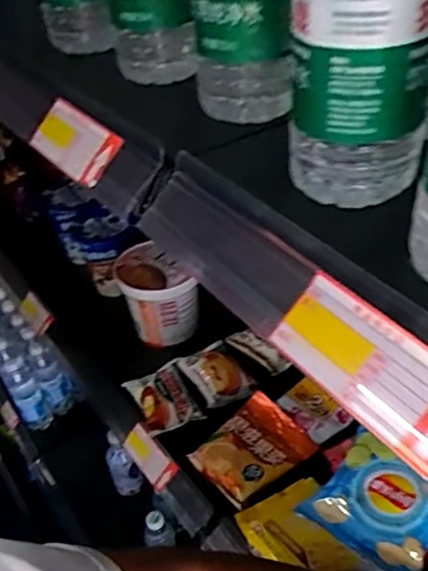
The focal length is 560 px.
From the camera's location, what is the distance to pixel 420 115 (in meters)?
0.26

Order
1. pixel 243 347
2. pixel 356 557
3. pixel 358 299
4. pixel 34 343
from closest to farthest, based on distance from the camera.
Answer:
1. pixel 358 299
2. pixel 356 557
3. pixel 243 347
4. pixel 34 343

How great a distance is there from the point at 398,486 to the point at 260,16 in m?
0.39

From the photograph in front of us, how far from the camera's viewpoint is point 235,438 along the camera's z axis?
61.5cm

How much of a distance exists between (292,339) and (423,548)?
0.32 meters

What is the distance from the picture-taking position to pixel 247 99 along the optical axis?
1.194ft

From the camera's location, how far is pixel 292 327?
24.7 centimetres

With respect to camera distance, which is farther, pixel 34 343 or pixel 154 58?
pixel 34 343

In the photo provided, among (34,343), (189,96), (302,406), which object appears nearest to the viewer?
(189,96)

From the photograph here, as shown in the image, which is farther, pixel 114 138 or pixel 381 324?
pixel 114 138

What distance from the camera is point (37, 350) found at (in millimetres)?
1296

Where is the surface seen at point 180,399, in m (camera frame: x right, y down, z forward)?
(-0.040, 0.140, 0.660)

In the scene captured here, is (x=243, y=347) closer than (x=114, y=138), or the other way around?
(x=114, y=138)

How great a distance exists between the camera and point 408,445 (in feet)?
0.64

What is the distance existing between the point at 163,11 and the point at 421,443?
1.078 feet

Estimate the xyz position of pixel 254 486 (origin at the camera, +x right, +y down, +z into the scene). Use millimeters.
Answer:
(44, 218, 572)

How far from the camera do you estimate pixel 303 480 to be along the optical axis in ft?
1.81

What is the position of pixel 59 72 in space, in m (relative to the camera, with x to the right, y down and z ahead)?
(-0.131, -0.174, 0.520)

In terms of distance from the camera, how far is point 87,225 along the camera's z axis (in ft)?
2.77

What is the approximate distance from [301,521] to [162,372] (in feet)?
0.91

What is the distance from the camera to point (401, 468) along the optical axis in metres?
0.49

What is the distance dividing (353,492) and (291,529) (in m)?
0.07

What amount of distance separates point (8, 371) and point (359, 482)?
3.271 ft
